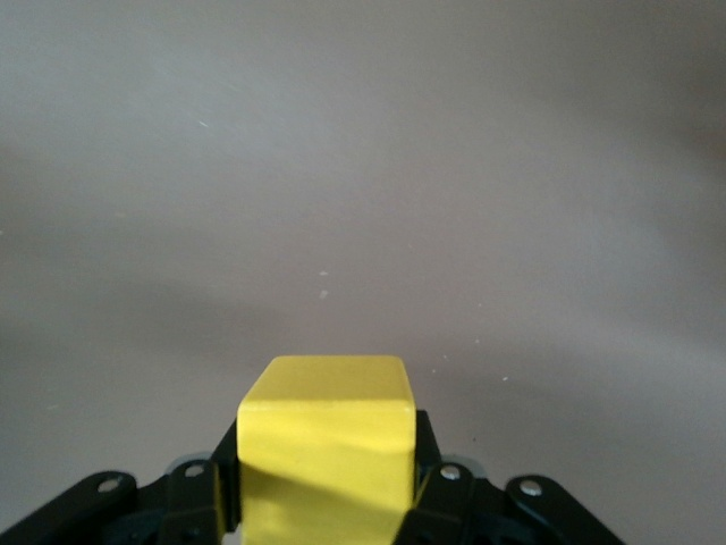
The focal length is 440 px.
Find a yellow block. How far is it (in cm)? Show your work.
Location: (326, 422)
Opposite edges: (238, 450), (413, 450)
Apparent size = 413 - 238 = 175 px
Actual size ~ 4.8 cm
Depth = focal length * actual size / apparent size = 440 * 4.8 / 175 = 12.1 cm
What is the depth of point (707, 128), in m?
0.293
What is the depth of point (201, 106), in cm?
32.1
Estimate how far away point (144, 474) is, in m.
0.356
